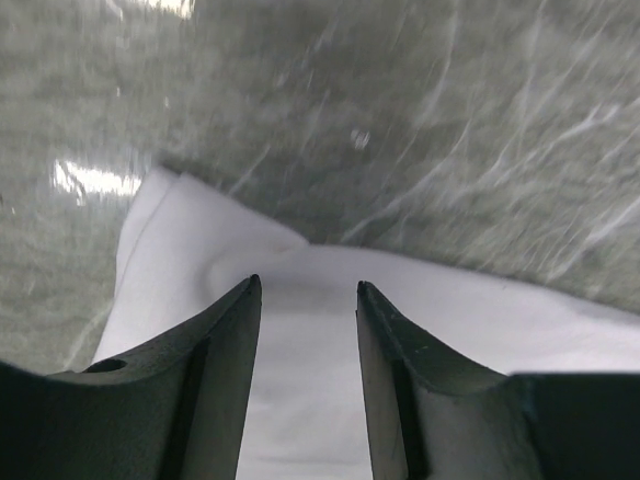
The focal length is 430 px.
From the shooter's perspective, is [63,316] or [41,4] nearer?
[41,4]

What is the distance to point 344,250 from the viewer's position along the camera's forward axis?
0.589 ft

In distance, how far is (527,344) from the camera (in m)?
0.22

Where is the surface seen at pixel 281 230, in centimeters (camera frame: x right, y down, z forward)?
(-1.5, -0.4, 17.0)

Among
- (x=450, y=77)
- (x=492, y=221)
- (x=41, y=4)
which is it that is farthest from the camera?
(x=492, y=221)

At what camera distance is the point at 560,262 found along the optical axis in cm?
20.2

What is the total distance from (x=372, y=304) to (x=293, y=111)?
75mm

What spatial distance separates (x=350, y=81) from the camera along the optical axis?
0.493 ft

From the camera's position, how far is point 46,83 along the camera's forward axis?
0.14 metres

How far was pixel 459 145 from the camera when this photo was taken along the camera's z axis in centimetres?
16.7

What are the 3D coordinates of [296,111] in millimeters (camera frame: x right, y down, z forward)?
(-8, -46, 152)

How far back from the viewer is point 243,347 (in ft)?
0.40

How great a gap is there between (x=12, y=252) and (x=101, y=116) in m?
0.06

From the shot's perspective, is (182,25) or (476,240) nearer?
(182,25)

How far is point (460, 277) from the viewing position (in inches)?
7.70

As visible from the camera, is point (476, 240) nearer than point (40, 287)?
No

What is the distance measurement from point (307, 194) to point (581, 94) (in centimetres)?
11.5

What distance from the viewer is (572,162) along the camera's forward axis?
179 millimetres

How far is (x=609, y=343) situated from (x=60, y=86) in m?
0.28

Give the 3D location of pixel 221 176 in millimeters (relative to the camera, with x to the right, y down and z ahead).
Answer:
(-36, -23, 158)

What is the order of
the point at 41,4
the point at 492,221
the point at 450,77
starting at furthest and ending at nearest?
1. the point at 492,221
2. the point at 450,77
3. the point at 41,4

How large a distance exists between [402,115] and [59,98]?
0.12 metres

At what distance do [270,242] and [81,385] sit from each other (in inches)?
5.07
